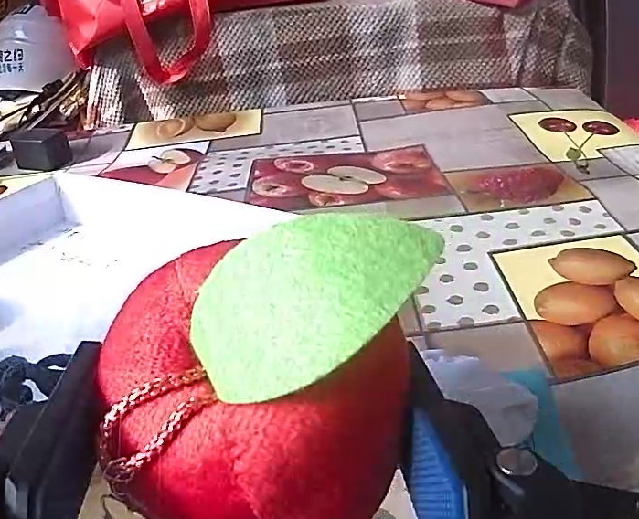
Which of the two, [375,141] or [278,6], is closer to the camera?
[375,141]

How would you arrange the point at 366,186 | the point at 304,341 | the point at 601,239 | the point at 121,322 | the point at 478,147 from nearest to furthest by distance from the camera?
1. the point at 304,341
2. the point at 121,322
3. the point at 601,239
4. the point at 366,186
5. the point at 478,147

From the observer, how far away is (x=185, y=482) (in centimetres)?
8.5

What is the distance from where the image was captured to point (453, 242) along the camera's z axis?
0.352 meters

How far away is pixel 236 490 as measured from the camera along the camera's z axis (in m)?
0.083

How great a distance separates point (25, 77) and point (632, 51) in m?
0.958

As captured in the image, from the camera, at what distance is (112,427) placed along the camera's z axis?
92mm

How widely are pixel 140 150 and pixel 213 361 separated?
0.545 metres

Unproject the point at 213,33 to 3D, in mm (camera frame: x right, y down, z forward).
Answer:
(-141, -310, 722)

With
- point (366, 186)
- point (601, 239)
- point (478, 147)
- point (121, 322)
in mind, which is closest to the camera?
point (121, 322)

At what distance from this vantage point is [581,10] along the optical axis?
722 millimetres

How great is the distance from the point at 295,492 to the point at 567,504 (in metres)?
0.041

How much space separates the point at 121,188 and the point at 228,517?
1.080ft

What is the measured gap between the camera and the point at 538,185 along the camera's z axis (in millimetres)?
410

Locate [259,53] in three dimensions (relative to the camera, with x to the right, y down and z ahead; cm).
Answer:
(-7.9, -28.0, 73.2)

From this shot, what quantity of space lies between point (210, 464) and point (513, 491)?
46mm

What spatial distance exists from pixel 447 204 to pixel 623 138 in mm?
228

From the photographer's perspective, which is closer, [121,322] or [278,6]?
[121,322]

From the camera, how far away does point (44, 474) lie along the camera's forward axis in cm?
7.2

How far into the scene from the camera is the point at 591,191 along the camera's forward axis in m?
0.387

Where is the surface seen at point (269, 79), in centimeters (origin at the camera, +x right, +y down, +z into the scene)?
(-6.6, -24.8, 74.8)

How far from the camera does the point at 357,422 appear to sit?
0.087m

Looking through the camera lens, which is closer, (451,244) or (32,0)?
(451,244)
